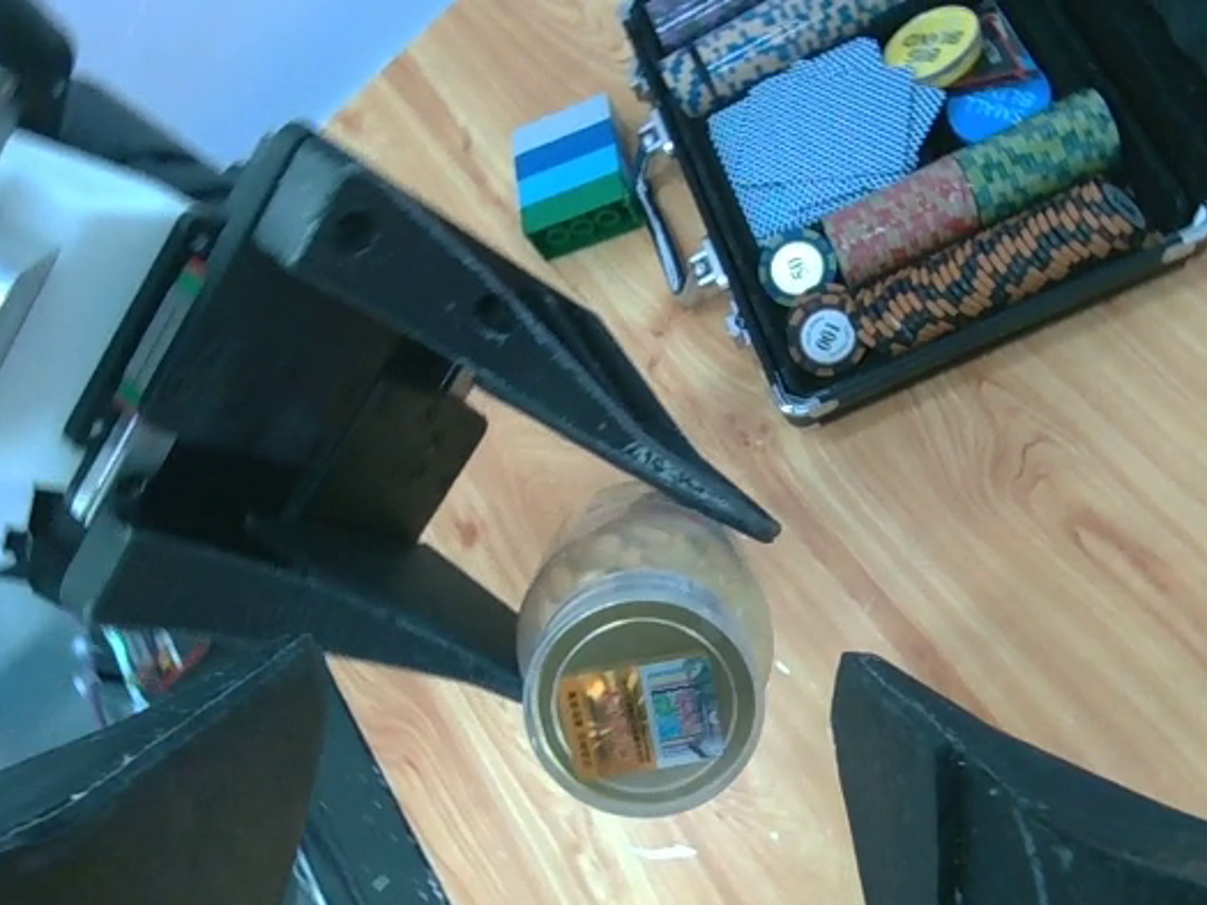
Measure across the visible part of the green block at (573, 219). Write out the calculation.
True size: about 6.6 cm
Edge pixels: (528, 236), (634, 198)
Size in the image = sqrt((634 - 528)^2 + (236 - 198)^2) = 113 px
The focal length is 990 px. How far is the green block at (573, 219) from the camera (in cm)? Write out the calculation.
Depth = focal length * true size / size in the image = 990 * 6.6 / 113 = 57.8 cm
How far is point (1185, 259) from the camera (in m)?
0.449
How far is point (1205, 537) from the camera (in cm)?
42.8
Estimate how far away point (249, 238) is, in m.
0.169
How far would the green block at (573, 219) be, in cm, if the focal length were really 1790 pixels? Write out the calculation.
Depth = focal length * true size / size in the image = 1790 * 6.6 / 113 = 104.5 cm
